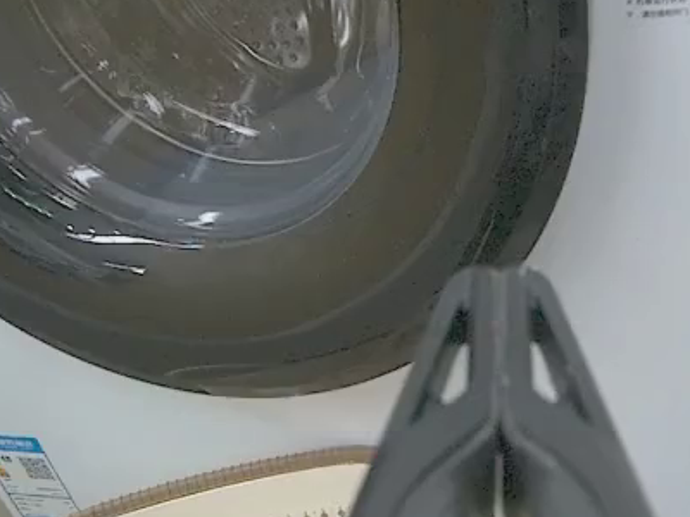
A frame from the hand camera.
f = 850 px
### Which has the larger distance to the camera, the spot at (x=99, y=85) or the spot at (x=452, y=249)?
[A] the spot at (x=452, y=249) [B] the spot at (x=99, y=85)
B

### depth from camera for the spot at (x=268, y=495)
[A] 0.311m [B] 0.632m
B

### If you stretched a string from the spot at (x=225, y=157) straight to the spot at (x=263, y=326), how long would it be?
[A] 0.082m [B] 0.058m [C] 0.118m
C

### How far away does the spot at (x=4, y=186) sit from the point where this was shot?
[A] 0.576m [B] 0.365m
A

### how far away is the spot at (x=99, y=85) from the spot at (x=4, y=186)
[A] 0.088m [B] 0.043m
A

### Between the spot at (x=268, y=495) and the spot at (x=452, y=249), how far is it?
[A] 0.190m [B] 0.275m
B

### is the spot at (x=225, y=157) further away than 0.4m from cam
[A] Yes [B] No
A

### Give the depth of the spot at (x=223, y=105) relative to the camera.
[A] 5.515m [B] 0.556m [C] 1.195m [D] 2.567m
B

